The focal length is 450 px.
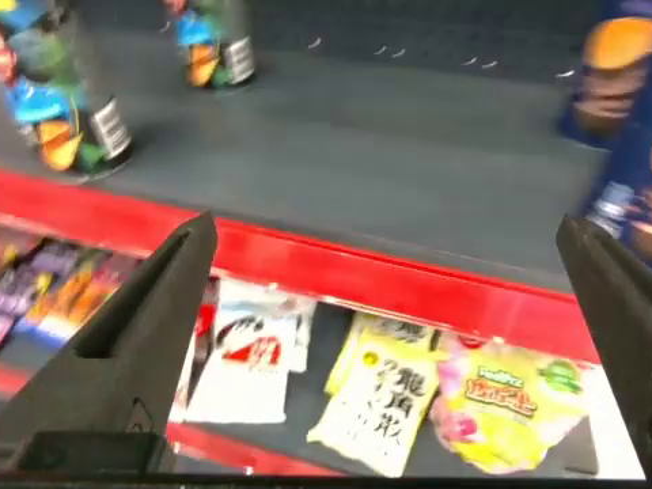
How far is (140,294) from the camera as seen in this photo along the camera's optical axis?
0.095m

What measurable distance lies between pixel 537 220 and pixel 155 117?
0.327m

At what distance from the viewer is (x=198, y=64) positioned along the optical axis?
1.361ft

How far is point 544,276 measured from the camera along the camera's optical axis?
25.1cm

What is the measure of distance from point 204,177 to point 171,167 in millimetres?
29

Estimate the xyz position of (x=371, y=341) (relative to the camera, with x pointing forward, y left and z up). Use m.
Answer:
(0.686, -0.071, -0.149)

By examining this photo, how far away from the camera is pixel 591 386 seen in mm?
458

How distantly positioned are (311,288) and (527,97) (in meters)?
0.305

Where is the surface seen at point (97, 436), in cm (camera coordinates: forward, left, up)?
(6.7, 3.3, -2.8)

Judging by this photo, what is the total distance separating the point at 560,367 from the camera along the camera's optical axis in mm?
469

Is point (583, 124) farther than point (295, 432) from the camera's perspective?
No

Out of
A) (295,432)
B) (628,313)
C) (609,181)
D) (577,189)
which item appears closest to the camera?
(628,313)

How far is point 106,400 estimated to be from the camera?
72 millimetres

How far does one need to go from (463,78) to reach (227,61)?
24.1 centimetres

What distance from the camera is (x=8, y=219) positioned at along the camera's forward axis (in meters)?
0.345

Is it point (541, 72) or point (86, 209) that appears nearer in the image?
point (86, 209)

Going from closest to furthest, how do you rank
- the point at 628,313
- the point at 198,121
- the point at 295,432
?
the point at 628,313 < the point at 198,121 < the point at 295,432

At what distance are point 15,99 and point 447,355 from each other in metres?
0.462

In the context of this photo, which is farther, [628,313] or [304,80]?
[304,80]

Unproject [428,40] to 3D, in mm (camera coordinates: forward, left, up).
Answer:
(472, -110, 218)

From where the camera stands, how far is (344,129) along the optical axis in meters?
0.386

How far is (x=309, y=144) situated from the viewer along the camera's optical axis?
1.201 ft

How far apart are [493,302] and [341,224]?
104 millimetres
